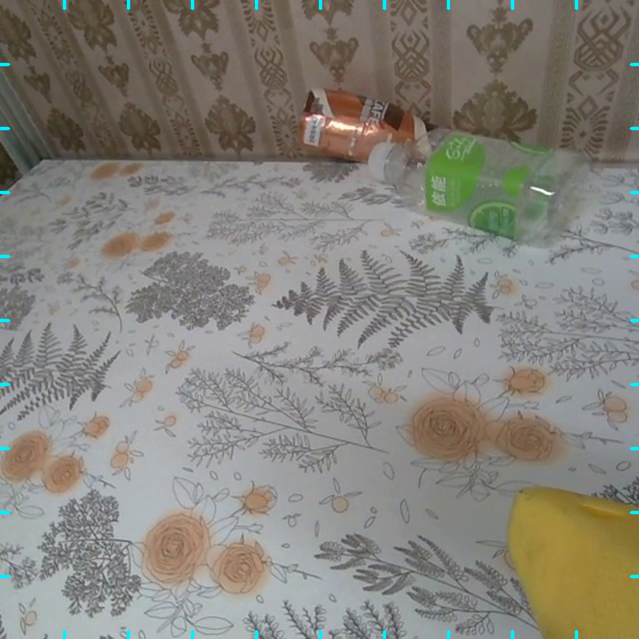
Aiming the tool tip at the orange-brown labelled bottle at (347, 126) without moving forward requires 0.097 metres to the right and 0.030 metres up.
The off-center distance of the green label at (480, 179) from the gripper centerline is 0.169 metres to the right.
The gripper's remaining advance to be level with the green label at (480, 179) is 0.304 metres.
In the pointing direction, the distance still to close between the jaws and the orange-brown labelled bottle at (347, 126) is 0.433 metres.
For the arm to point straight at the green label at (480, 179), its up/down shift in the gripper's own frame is 0.006 metres up.
